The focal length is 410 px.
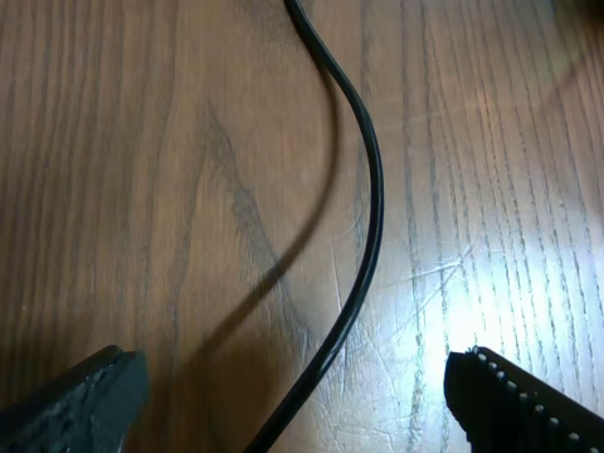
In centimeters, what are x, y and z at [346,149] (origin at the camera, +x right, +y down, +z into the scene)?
(1.8, -3.2, 16.7)

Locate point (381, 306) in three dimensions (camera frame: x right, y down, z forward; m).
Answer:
(0.030, 0.030, 0.156)

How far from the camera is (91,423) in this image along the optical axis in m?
0.080

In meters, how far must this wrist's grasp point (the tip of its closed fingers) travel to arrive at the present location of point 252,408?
0.057

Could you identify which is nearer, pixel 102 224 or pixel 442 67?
pixel 102 224

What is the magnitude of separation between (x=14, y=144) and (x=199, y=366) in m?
0.104

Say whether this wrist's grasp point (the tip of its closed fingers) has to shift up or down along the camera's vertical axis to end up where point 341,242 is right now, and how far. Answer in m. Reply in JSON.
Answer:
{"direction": "up", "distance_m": 0.028}

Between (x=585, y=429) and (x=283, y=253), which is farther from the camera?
(x=283, y=253)

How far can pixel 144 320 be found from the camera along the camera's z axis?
141 mm

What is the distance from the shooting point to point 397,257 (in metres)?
0.161

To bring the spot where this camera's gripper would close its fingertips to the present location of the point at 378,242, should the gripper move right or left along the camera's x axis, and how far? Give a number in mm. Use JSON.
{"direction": "right", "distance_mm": 32}

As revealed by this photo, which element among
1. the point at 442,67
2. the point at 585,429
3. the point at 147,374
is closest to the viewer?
the point at 585,429

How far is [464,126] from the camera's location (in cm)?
17.9

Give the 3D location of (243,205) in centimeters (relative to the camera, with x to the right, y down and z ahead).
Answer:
(-2.2, -0.8, 15.5)

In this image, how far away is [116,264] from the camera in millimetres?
144

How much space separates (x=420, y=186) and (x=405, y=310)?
0.167 feet

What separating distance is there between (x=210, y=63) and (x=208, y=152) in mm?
39

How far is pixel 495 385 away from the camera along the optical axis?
0.084 meters

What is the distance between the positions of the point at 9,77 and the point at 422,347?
18.6 cm

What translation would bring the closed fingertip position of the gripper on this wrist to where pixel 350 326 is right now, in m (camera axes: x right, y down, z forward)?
(0.020, 0.003, 0.056)

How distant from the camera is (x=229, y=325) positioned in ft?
0.478

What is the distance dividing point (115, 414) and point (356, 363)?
0.283 ft

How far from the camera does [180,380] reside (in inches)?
5.48

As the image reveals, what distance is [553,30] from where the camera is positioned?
0.199m

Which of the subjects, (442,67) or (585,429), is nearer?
(585,429)

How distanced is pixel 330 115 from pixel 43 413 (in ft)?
0.458

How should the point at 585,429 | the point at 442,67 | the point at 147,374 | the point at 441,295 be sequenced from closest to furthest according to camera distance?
1. the point at 585,429
2. the point at 147,374
3. the point at 441,295
4. the point at 442,67
